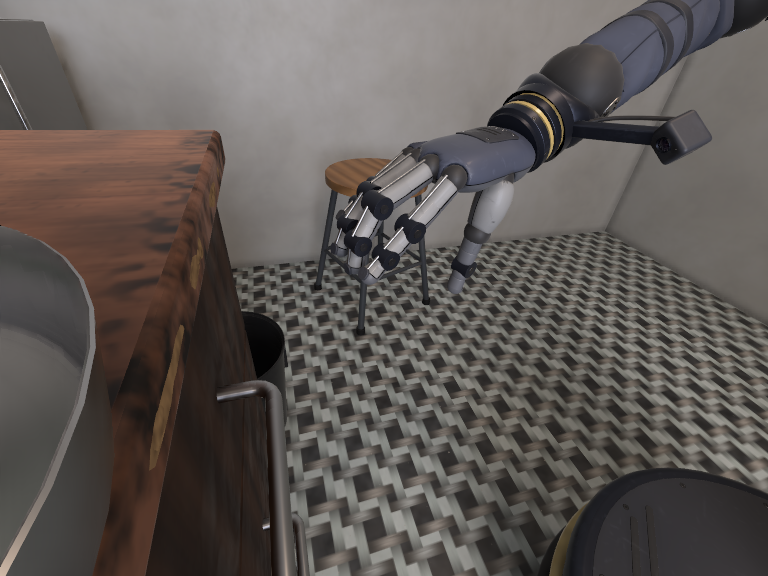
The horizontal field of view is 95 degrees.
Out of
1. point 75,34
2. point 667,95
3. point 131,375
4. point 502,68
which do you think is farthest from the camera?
point 667,95

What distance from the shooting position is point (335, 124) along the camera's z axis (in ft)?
4.08

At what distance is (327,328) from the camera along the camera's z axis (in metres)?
1.19

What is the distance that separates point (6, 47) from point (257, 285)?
0.86m

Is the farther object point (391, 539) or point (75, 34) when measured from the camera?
point (75, 34)

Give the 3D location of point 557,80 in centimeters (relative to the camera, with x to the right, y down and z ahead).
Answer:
(14.6, -17.4, 29.3)

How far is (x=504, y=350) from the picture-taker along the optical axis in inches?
45.57

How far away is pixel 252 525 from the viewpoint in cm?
27.2

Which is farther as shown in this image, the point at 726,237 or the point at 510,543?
the point at 726,237

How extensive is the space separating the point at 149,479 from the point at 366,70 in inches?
52.77

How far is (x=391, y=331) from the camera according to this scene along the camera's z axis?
3.933 ft

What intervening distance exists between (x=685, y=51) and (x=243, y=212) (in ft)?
4.22

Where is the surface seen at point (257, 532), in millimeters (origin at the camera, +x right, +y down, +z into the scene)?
(-105, 203, 290)

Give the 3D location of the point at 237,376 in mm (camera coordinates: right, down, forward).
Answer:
(-122, 74, 291)

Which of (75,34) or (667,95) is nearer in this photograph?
(75,34)

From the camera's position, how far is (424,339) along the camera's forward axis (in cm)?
117.7

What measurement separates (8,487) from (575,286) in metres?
1.69

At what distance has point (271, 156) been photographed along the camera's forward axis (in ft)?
4.08

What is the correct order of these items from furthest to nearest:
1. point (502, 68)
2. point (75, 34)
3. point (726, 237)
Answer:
1. point (726, 237)
2. point (502, 68)
3. point (75, 34)

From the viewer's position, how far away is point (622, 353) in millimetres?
1180

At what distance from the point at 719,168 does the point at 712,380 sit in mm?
916

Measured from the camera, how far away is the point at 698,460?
88.2cm

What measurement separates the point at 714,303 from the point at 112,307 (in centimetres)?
198.9
